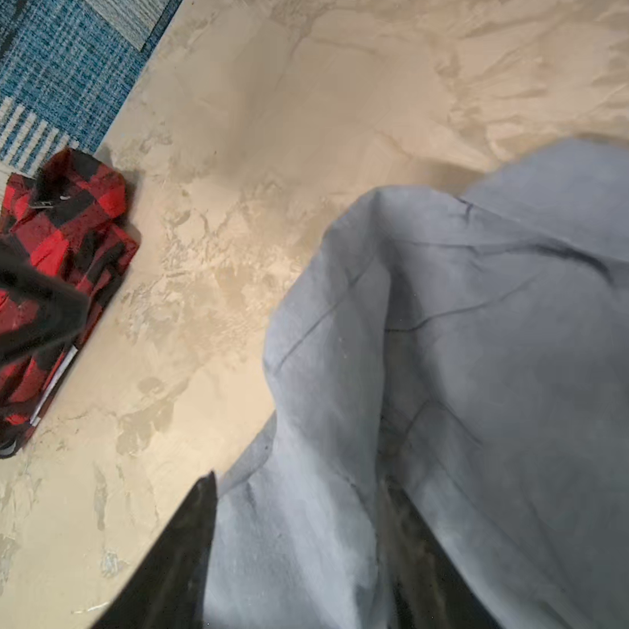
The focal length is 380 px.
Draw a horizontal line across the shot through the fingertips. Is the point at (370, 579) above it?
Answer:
No
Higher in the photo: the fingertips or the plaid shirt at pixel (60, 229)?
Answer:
The plaid shirt at pixel (60, 229)
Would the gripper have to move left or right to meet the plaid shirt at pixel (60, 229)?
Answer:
Left
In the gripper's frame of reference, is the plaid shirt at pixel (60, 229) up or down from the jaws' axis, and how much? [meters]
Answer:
0.023 meters down
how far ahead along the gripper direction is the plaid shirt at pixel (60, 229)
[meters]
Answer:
Roughly 0.257 meters
